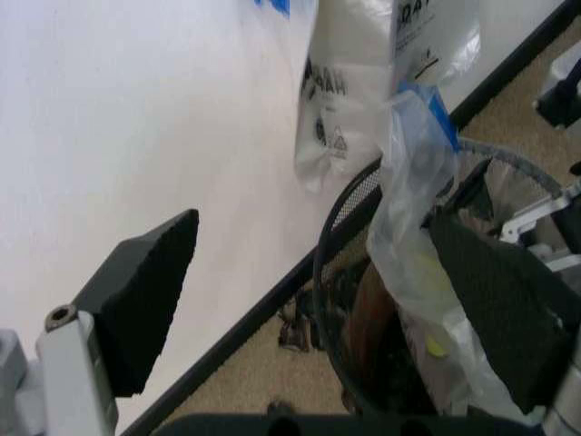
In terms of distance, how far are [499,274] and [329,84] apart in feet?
1.065

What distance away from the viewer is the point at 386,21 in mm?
306

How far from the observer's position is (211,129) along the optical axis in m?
0.387

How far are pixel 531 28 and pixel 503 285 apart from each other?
723 mm

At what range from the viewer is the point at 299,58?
31.2 centimetres

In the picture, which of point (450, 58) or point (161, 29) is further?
point (450, 58)

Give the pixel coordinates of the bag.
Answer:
[413,209]

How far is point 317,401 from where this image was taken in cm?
50.6

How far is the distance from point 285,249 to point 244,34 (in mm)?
293

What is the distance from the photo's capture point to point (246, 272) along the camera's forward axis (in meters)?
0.534

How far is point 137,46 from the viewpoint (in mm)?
310

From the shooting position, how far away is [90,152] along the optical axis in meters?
0.336

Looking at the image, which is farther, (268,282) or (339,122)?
(268,282)

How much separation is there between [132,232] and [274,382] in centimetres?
32.3

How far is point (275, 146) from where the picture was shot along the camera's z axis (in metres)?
0.442

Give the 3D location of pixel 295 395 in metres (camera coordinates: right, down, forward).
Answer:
(0.011, 0.237, 0.526)

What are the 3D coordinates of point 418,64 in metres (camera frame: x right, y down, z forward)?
(0.183, -0.164, 0.418)

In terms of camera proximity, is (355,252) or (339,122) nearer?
(339,122)
